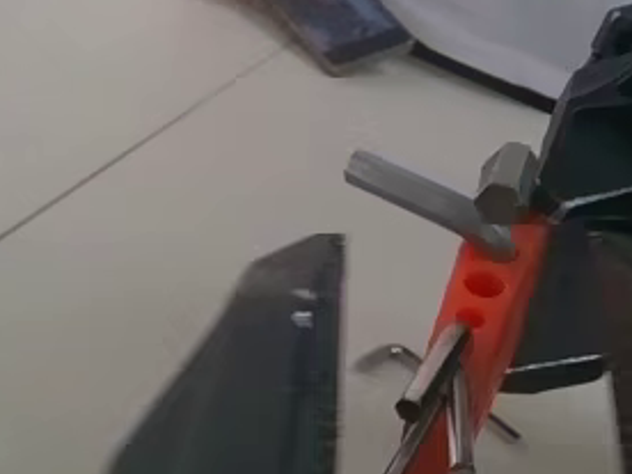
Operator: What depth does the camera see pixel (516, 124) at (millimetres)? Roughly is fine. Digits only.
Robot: 615
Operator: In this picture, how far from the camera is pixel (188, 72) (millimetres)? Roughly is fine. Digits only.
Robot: 555
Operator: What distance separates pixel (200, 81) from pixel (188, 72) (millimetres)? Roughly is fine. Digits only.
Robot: 13
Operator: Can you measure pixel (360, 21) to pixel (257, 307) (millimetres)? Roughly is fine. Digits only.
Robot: 600
